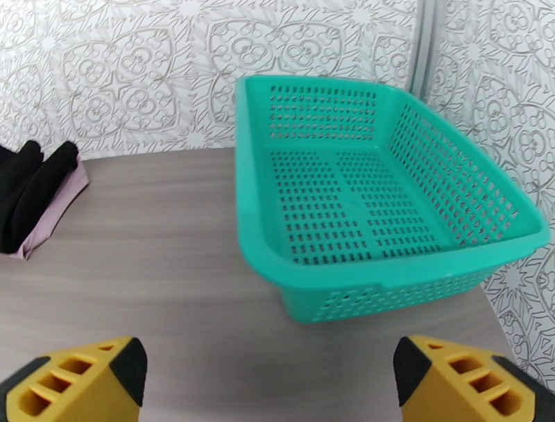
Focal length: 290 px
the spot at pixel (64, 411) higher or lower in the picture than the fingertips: lower
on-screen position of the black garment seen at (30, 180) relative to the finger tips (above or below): above
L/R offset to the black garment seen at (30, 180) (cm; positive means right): -30.6
